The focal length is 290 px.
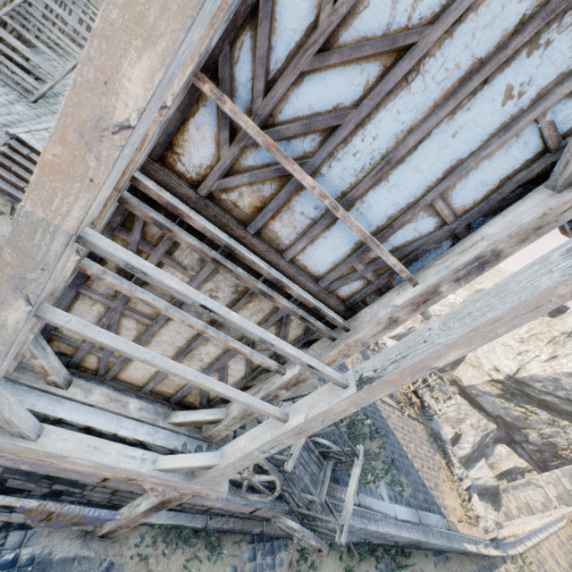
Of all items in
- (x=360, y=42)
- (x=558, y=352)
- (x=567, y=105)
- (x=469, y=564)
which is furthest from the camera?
(x=558, y=352)

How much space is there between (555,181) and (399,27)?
1.70 metres

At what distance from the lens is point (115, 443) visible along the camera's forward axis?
139 inches

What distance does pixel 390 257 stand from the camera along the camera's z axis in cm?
260

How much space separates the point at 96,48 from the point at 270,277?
1867 mm

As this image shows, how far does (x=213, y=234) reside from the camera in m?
2.36

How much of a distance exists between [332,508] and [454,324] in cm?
599

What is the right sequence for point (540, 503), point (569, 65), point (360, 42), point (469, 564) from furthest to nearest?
point (540, 503), point (469, 564), point (569, 65), point (360, 42)

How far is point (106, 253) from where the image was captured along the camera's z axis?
1.73 metres

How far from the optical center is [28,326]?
2121 mm

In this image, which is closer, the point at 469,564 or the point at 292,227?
the point at 292,227

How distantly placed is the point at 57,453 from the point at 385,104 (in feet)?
15.1

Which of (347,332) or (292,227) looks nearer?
(292,227)

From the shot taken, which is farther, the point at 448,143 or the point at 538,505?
the point at 538,505

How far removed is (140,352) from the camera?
2.38m

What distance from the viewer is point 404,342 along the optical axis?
8.46ft

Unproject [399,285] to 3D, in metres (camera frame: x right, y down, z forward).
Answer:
(1.18, 0.00, 2.99)

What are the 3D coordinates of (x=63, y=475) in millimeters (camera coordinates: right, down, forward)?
(-3134, 2680, 4035)

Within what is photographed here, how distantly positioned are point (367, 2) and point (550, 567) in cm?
2237

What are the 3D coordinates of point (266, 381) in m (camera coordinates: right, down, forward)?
(-0.26, 1.28, 3.84)

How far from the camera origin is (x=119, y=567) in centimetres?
533

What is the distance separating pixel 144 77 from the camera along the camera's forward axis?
1.14m

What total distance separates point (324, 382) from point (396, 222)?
8.02m
